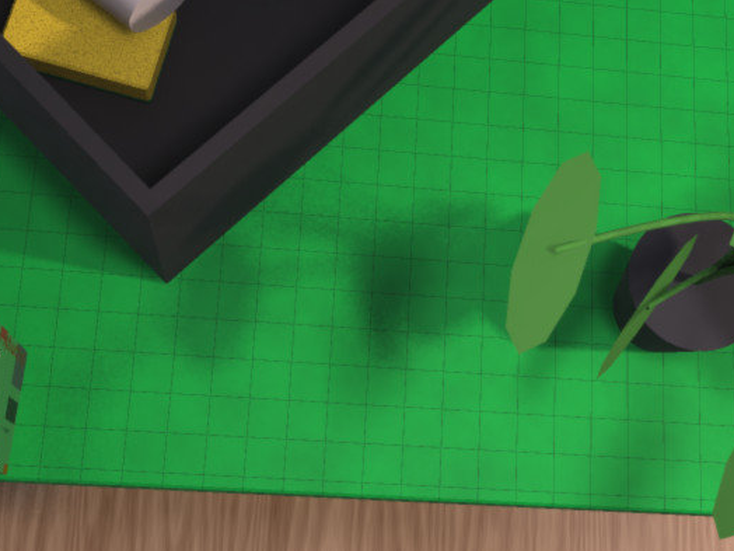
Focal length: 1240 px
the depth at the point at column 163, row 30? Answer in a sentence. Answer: The depth is 89.8 cm.
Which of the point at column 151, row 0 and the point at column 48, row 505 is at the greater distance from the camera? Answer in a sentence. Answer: The point at column 48, row 505 is further.
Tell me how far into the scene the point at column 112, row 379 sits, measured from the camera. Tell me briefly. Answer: About 86.9 cm from the camera.
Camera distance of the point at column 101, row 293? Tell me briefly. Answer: Approximately 88.2 cm.
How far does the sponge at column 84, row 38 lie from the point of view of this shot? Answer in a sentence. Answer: It's about 89.1 cm away.
